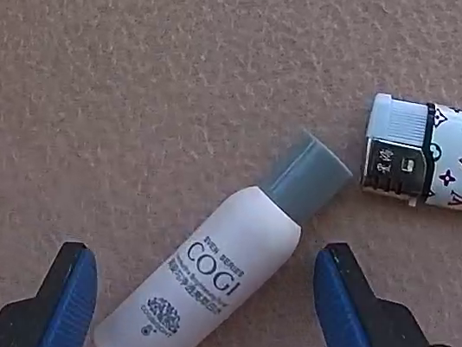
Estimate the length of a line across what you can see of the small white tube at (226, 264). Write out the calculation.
True size ≈ 1.9 cm
Edge pixels: (194, 232), (253, 292)
Apparent size = √((253 - 194)² + (292 - 232)²) = 84 px
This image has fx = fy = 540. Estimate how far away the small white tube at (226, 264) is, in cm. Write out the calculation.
Distance from the camera = focal length · true size / apparent size = 540 · 1.9 / 84 = 12.2 cm
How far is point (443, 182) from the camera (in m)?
0.113
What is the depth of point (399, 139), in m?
0.117
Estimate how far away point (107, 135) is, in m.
0.145
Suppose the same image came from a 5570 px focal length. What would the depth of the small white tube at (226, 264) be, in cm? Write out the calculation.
Distance from the camera = focal length · true size / apparent size = 5570 · 1.9 / 84 = 126.0 cm
